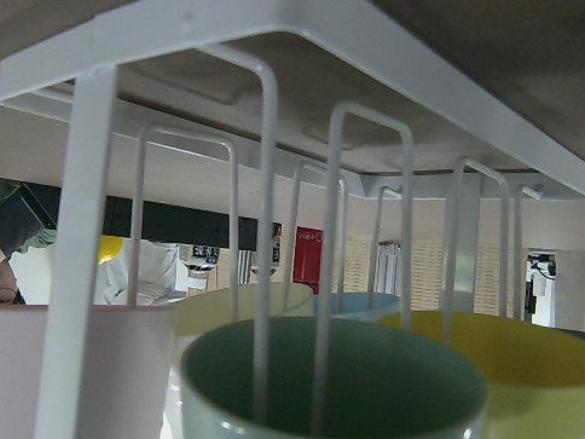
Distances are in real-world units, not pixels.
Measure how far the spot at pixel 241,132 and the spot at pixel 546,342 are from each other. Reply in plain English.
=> Between the spot at pixel 241,132 and the spot at pixel 546,342, the distance is 151 mm.
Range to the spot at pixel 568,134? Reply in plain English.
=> The spot at pixel 568,134 is at a depth of 212 mm.
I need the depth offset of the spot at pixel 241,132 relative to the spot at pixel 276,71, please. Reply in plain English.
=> The offset in depth of the spot at pixel 241,132 relative to the spot at pixel 276,71 is 88 mm.
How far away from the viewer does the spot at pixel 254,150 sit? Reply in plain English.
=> Looking through the camera, the spot at pixel 254,150 is about 273 mm away.
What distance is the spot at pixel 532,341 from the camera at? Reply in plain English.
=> Measured from the camera, the spot at pixel 532,341 is 196 mm away.
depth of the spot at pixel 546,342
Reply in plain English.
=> The spot at pixel 546,342 is at a depth of 193 mm.
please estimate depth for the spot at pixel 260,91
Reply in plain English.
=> The range from the camera to the spot at pixel 260,91 is 191 mm.
